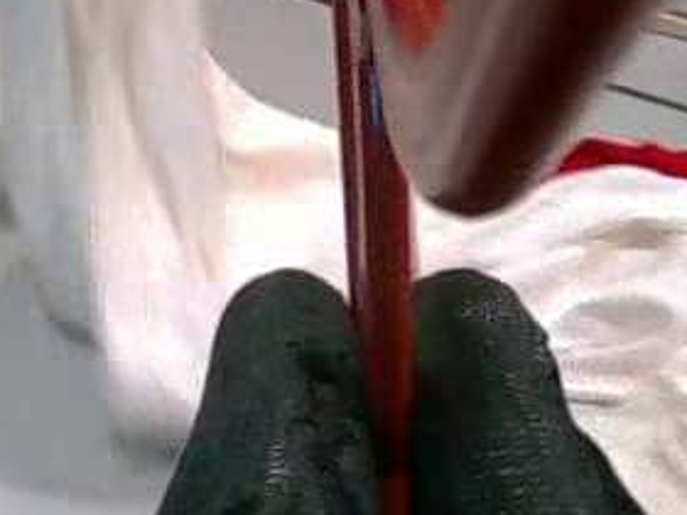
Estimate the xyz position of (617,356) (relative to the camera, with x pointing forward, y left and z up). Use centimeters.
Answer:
(29.4, -7.9, -2.9)

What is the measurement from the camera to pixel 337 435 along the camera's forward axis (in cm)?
6.9

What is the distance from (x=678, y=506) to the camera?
0.849 feet

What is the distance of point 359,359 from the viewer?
7.8cm

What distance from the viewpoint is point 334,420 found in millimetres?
70

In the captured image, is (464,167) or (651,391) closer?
(464,167)

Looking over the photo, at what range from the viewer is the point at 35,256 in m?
0.332

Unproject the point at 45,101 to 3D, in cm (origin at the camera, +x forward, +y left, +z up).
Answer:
(29.8, 9.1, 4.8)

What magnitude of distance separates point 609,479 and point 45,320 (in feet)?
1.031

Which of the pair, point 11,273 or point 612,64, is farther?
point 11,273

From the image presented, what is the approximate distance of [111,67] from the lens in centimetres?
30.3

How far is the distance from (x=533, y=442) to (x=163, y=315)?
24.4 cm

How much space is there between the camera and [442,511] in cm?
6.6

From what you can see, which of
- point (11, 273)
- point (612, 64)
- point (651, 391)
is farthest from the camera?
point (11, 273)

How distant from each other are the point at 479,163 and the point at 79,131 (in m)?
0.261

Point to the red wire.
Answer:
[366, 145]

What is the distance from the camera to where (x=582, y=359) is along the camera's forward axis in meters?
0.294

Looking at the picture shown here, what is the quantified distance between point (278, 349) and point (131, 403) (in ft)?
0.749
